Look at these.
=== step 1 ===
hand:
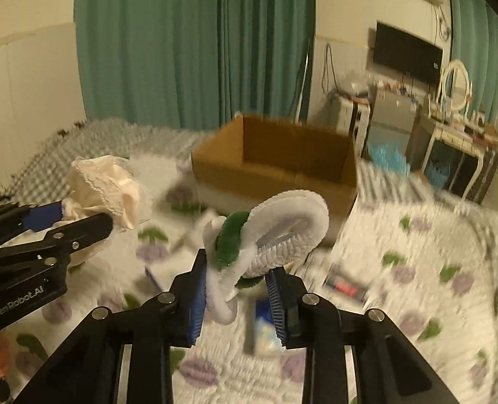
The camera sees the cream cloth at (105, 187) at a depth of 128mm.
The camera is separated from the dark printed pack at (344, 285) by 208mm.
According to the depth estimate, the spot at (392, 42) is 1266mm from the camera.
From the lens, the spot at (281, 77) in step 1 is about 1891mm away.
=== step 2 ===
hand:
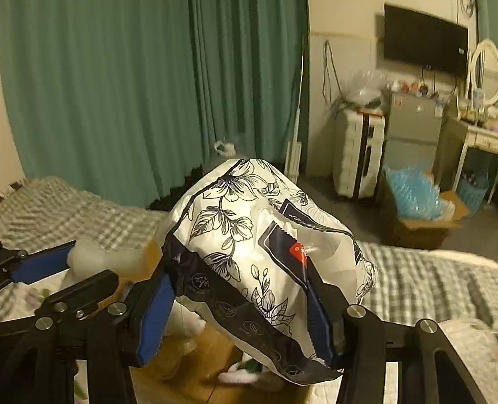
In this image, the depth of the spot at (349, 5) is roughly 1356mm.
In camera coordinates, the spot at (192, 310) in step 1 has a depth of 73mm.
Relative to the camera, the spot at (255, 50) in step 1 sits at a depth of 1775mm.
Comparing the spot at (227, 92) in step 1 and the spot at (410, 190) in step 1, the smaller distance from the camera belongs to the spot at (410, 190) in step 1.
